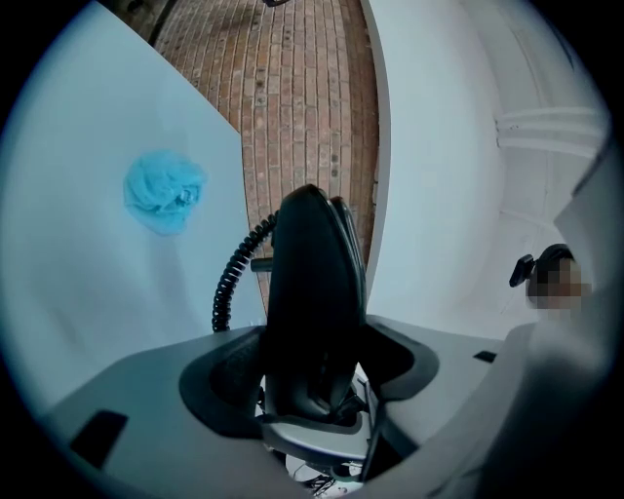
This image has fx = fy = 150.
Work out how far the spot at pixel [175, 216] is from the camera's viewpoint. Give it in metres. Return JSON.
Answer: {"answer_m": 0.181}
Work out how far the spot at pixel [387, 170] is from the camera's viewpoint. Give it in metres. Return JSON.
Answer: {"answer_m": 0.592}
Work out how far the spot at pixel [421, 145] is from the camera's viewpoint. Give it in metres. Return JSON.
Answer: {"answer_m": 0.542}
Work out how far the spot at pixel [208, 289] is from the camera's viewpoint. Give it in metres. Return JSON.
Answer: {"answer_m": 0.301}
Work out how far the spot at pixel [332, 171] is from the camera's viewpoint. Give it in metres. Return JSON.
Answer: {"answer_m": 0.666}
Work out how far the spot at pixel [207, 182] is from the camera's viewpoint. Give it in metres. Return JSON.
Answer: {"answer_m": 0.310}
